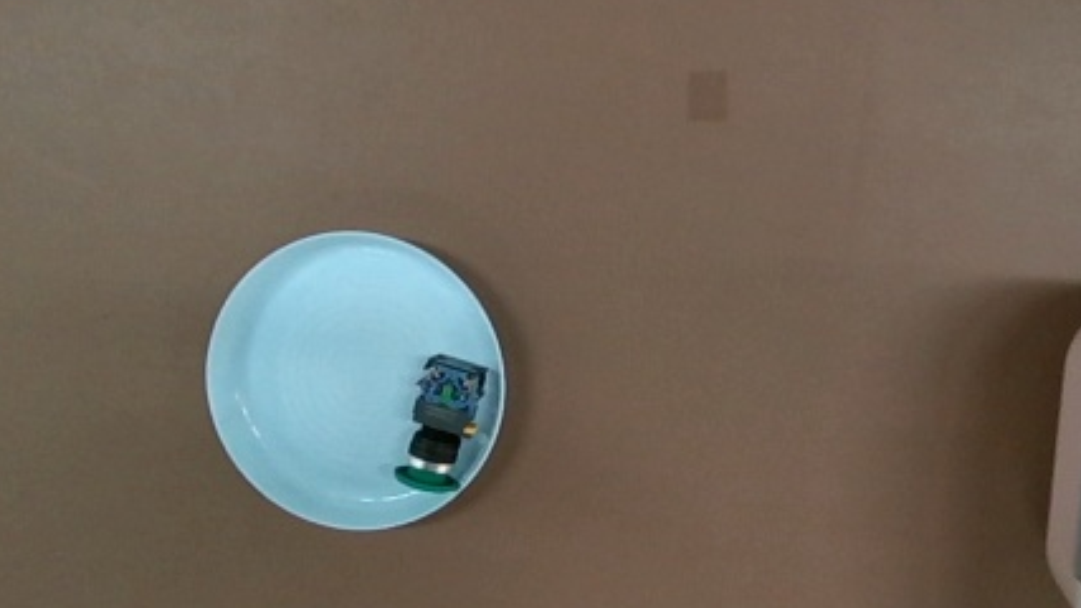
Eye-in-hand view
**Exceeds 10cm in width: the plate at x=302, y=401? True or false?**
true

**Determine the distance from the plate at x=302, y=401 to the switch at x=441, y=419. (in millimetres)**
roughly 101mm

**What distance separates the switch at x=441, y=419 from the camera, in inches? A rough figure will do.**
roughly 23in

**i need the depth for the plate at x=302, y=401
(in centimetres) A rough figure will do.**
roughly 62cm

